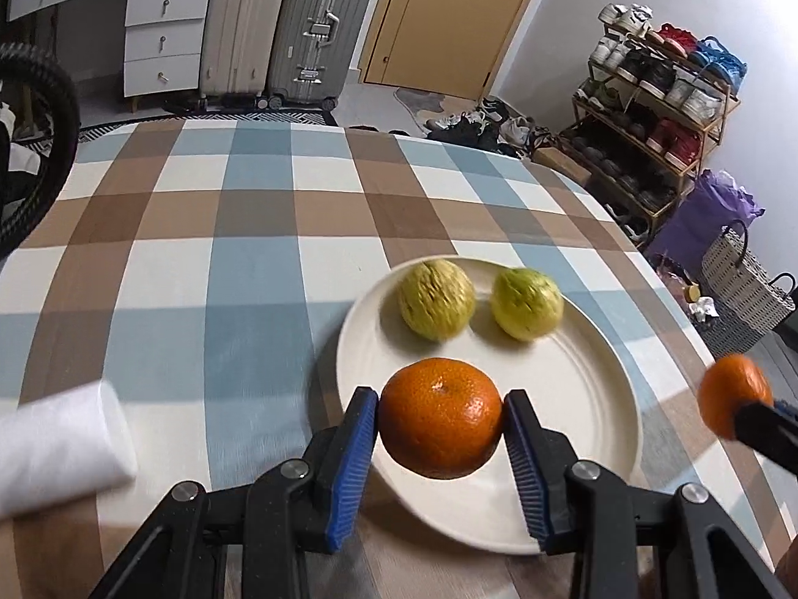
How far is the orange from me, looking through this camera? -> In camera coordinates, the orange has a depth of 4.2 inches.
How much is the width of one of the green fruits? -> To fit around one of the green fruits, the fingers should spread 1.8 inches.
When you look at this photo, can you tell me which of the two, the green fruits or the cream plate, is positioned farther away from the camera that took it? -> When the green fruits and the cream plate are compared by camera distance, the farther is the cream plate.
